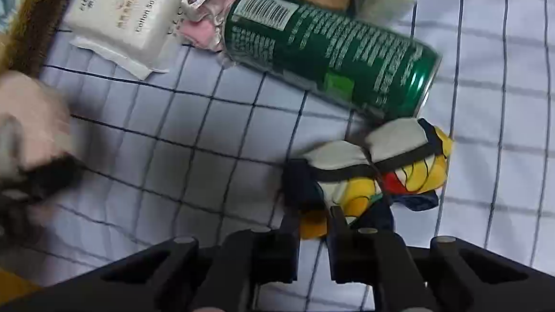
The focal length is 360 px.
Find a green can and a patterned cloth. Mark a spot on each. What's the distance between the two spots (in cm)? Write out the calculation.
Green can: pixel (376, 70), depth ≈ 18.7 cm
Patterned cloth: pixel (545, 5), depth ≈ 21.0 cm
Offset across the image ≈ 14.9 cm
Depth offset = 21.0 - 18.7 = 2.3 cm
Distance = √(offset across the image² + depth offset²) = √(14.9² + 2.3²) = 15.1 cm
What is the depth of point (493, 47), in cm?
21.6
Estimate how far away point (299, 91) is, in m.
0.242
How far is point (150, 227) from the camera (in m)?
0.226
